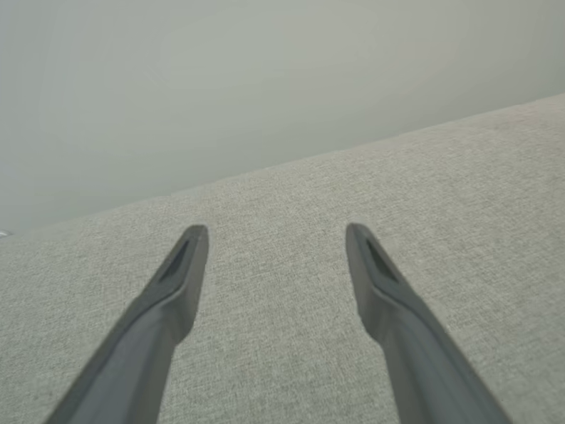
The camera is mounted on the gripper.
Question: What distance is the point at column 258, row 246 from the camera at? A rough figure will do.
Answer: Approximately 24 cm.

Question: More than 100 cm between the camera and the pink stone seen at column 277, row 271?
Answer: Not visible.

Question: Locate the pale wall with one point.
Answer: column 234, row 75

